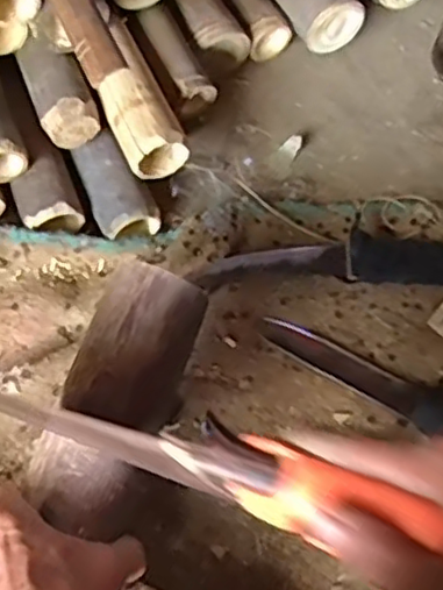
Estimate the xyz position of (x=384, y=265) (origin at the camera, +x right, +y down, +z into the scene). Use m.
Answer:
(0.158, -0.030, 0.730)

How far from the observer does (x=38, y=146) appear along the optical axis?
2.267ft

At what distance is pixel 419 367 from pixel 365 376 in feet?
0.170

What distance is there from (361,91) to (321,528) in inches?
23.91

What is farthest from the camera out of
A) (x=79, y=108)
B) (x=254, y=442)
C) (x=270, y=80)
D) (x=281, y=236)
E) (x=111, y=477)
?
(x=270, y=80)

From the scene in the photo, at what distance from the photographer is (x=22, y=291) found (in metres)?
0.685

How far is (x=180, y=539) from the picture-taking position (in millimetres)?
608

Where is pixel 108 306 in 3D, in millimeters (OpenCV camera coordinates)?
(-83, 8, 542)

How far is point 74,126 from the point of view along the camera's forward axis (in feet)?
2.235

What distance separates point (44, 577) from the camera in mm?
437

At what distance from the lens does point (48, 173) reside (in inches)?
27.15

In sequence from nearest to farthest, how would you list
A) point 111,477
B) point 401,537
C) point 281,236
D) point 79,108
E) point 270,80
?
point 401,537 < point 111,477 < point 79,108 < point 281,236 < point 270,80

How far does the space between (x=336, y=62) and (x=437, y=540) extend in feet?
2.102

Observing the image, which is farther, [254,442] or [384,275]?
[384,275]

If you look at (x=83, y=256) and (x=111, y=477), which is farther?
(x=83, y=256)

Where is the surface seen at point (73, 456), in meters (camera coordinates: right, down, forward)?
(-0.099, 0.106, 0.502)

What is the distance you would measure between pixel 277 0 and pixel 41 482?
60.5cm

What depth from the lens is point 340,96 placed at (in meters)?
0.838

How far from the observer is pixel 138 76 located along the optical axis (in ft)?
2.248

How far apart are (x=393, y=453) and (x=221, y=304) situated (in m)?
0.358

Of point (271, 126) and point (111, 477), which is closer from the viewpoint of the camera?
point (111, 477)

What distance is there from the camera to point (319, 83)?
0.843 m

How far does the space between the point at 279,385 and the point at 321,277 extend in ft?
0.380
